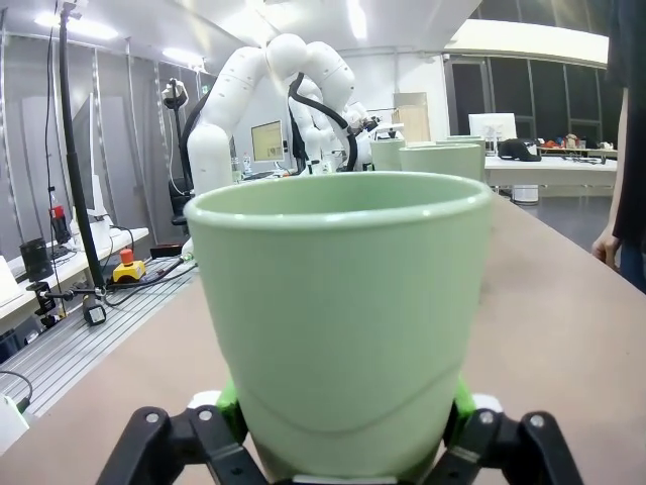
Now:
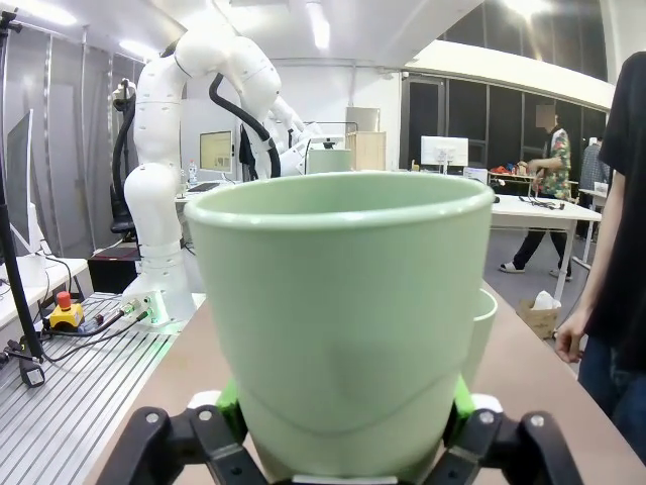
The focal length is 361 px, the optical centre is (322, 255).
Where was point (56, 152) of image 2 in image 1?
[112, 156]
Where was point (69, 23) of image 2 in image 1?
[111, 37]
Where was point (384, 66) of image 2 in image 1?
[424, 50]
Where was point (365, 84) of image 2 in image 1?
[409, 69]
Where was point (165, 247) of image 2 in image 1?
hidden
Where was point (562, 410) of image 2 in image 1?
[582, 277]
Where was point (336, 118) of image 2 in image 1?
[385, 105]
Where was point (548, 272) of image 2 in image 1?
hidden
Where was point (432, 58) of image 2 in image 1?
[469, 37]
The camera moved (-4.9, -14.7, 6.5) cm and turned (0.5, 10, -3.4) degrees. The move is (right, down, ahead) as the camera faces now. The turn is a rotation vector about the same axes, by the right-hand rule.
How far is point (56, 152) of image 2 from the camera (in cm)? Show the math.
In image 1: (112, 156)
Lens distortion: too large to triangulate
Estimated depth ≈ 308.4 cm
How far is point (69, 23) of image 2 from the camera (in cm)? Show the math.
In image 1: (111, 37)
Lens distortion: too large to triangulate
Estimated depth ≈ 273.7 cm
